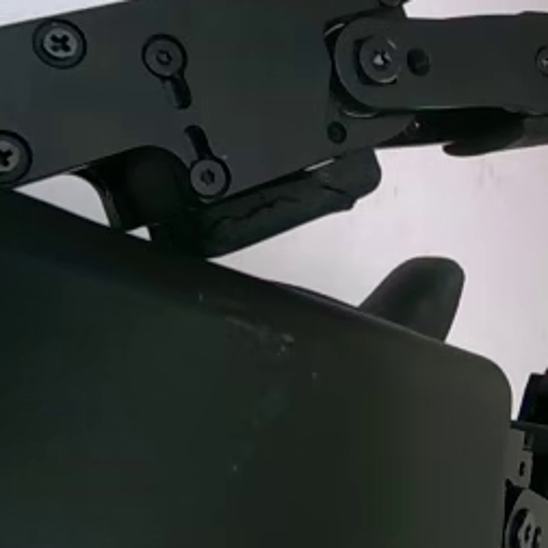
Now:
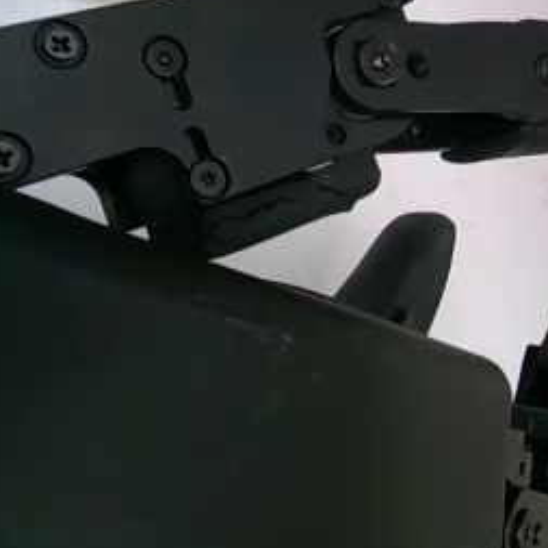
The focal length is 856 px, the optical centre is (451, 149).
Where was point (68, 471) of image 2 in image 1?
on the gripper
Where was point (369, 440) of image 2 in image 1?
on the gripper
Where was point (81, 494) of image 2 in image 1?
on the gripper
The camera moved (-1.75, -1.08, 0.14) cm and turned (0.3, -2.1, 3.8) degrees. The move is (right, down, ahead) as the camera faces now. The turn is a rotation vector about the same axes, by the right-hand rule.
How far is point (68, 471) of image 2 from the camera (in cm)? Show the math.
Match in image 1: it moves with the camera, so can't triangulate
Depth by eye ≈ 5.7 cm
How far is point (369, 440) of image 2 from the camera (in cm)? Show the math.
Match in image 1: it moves with the camera, so can't triangulate
Depth by eye ≈ 7.6 cm
